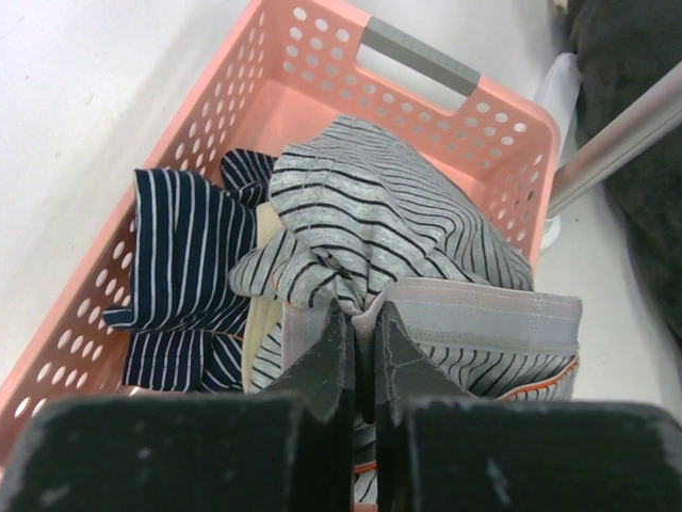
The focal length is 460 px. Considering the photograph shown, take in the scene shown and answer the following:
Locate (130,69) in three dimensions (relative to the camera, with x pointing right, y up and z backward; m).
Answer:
(-0.146, 0.129, -0.329)

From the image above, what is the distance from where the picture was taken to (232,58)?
0.862 feet

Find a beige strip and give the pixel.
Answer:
[265,229]

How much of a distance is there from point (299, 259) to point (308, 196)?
20 mm

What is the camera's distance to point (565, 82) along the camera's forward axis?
40.3cm

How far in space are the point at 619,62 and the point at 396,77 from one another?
16.7 cm

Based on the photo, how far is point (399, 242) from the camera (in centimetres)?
14.4

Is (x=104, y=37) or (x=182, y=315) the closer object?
(x=182, y=315)

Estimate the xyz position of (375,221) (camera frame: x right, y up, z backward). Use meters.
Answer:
(0.011, 0.011, -0.144)

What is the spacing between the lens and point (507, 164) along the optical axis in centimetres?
33.4

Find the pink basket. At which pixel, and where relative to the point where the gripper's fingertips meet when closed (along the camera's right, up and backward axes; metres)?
(274, 80), offset (-0.057, 0.147, -0.196)

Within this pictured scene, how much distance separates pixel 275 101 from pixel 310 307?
0.803 ft

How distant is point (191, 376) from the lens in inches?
9.53

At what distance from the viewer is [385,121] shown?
34.5 centimetres

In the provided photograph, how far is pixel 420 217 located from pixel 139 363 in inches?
6.87

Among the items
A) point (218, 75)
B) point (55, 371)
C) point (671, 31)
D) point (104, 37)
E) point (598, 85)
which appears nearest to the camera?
point (55, 371)

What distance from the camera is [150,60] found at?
0.335 m

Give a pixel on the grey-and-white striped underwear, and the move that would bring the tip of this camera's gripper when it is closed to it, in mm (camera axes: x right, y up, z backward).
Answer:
(391, 219), offset (8, 29, 4)

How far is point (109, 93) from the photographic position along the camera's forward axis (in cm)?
32.0

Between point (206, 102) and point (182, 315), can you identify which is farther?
point (206, 102)
